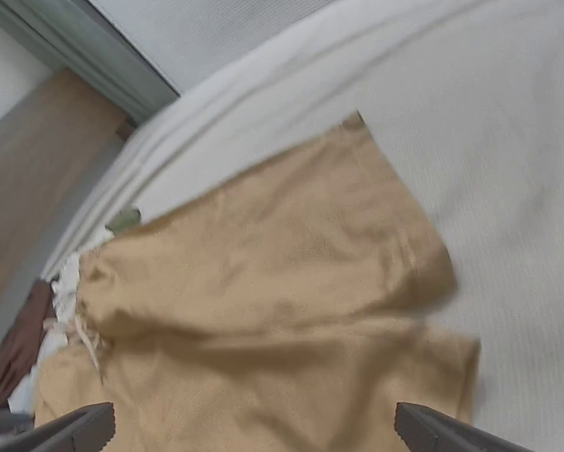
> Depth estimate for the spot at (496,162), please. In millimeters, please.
I'd say 195 mm.
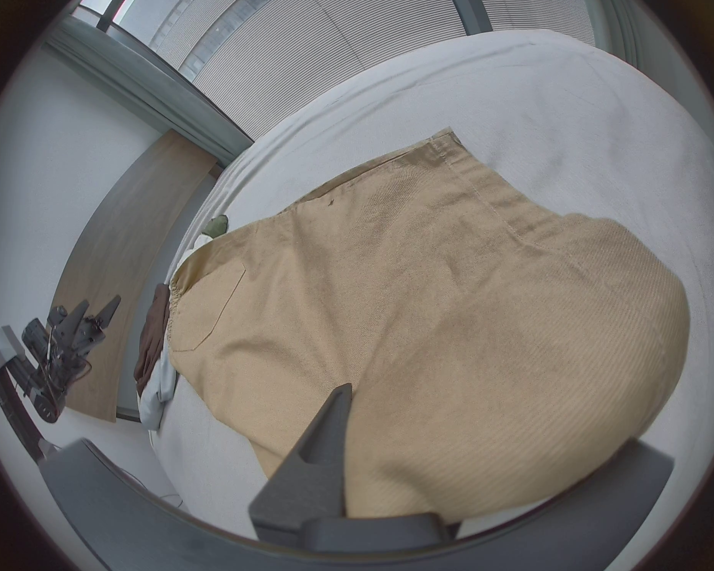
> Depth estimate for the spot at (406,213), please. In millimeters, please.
I'd say 147 mm.
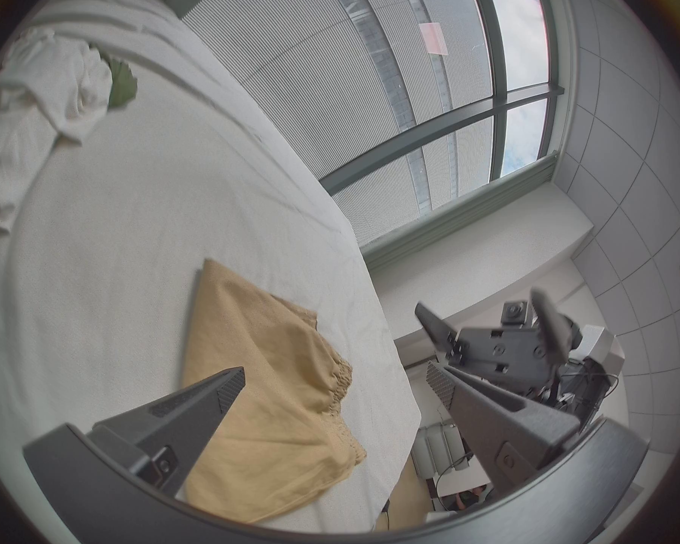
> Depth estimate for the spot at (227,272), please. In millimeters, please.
I'd say 192 mm.
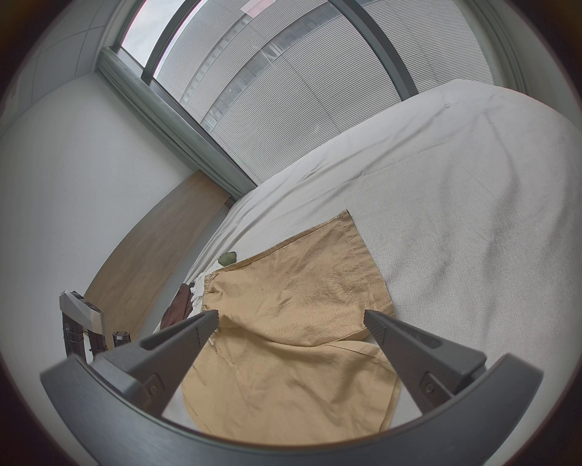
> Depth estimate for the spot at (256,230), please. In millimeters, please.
I'd say 597 mm.
